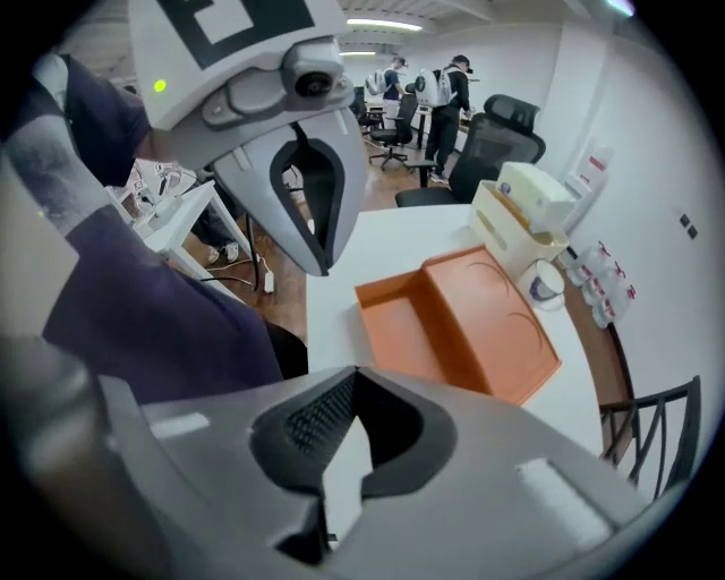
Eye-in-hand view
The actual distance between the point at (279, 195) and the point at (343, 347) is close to 24.7 centimetres.
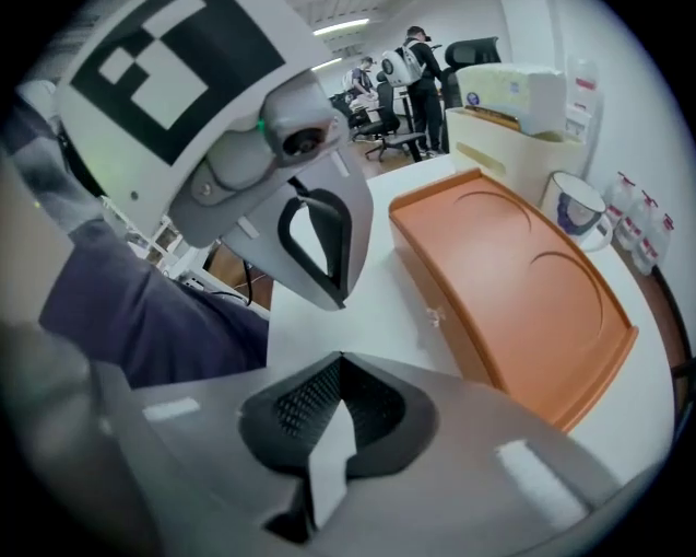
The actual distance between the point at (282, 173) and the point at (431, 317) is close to 18.9 centimetres.
